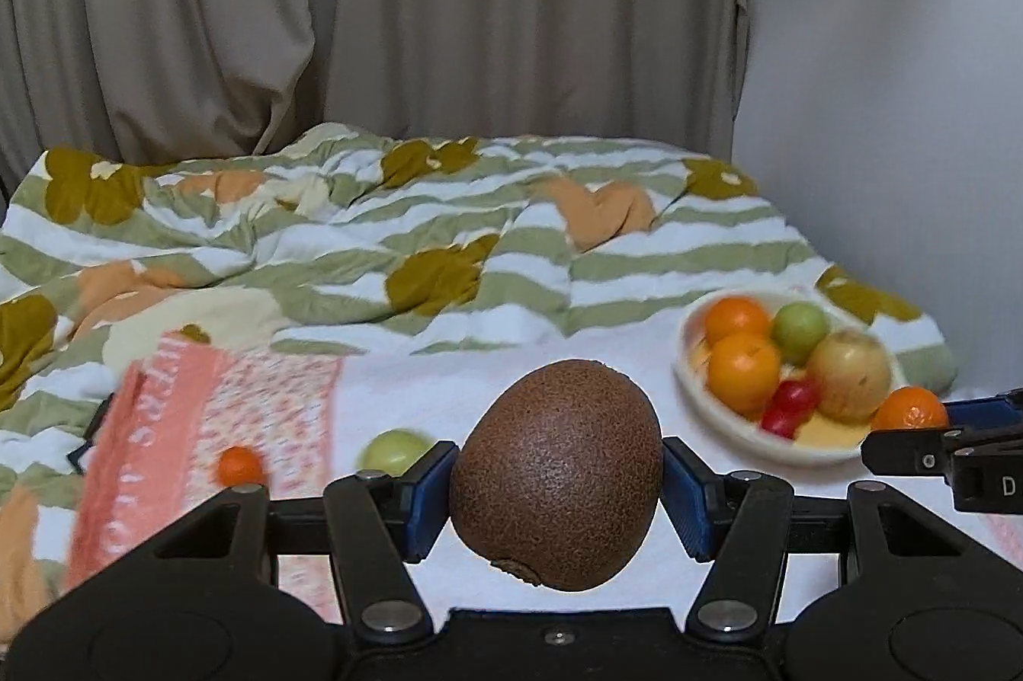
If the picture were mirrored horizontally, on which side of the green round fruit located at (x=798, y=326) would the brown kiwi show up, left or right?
right

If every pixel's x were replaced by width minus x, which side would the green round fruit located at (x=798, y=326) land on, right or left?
left

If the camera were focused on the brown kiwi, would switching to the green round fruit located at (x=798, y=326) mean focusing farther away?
yes

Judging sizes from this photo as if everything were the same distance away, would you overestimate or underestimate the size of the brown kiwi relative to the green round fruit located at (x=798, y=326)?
overestimate

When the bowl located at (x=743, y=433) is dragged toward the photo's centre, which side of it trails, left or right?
right

